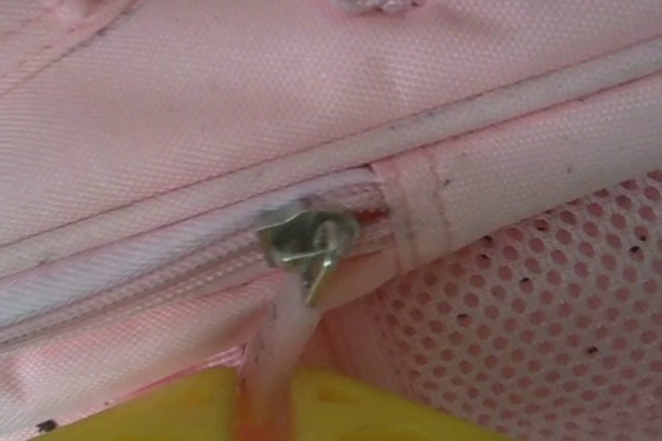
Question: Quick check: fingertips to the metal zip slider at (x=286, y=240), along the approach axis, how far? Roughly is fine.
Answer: Estimated 1 cm.

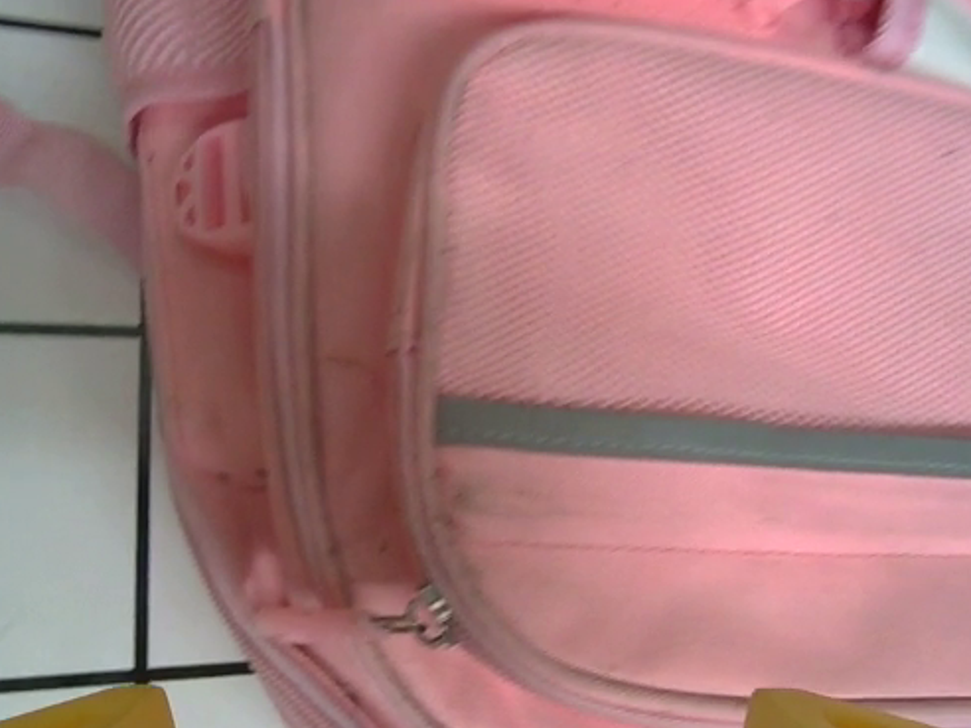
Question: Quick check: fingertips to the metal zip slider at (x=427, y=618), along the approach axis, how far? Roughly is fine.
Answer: Estimated 5 cm.

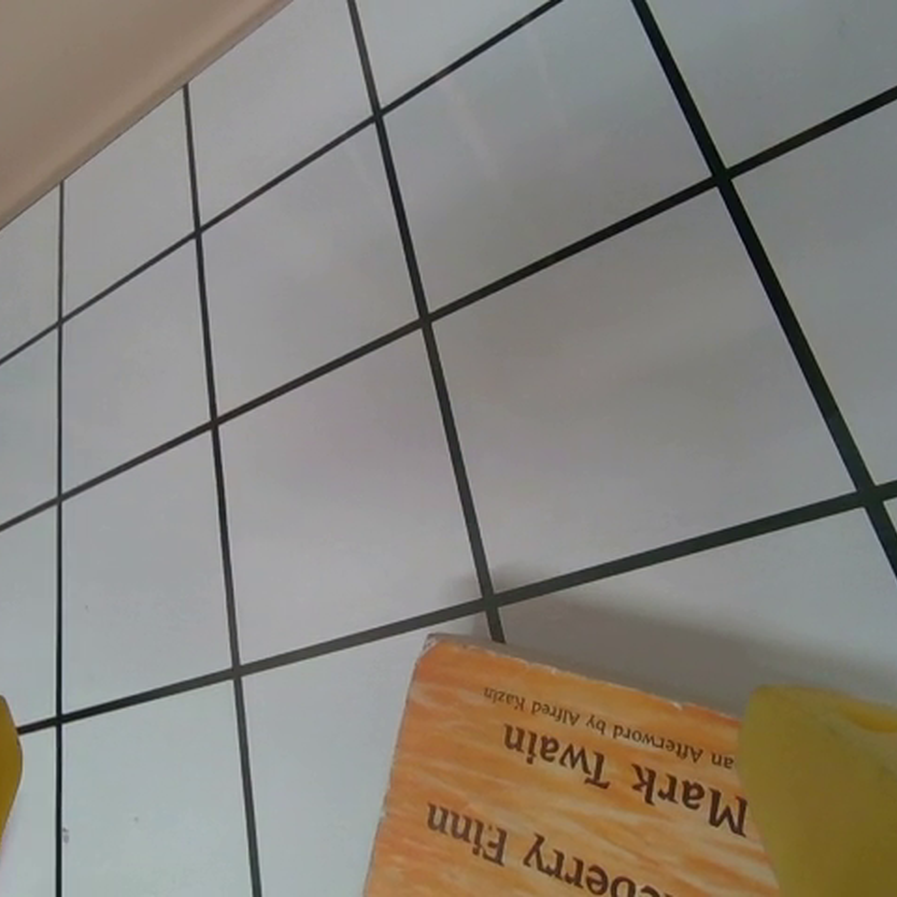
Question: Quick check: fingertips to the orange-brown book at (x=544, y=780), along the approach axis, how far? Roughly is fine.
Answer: Estimated 5 cm.

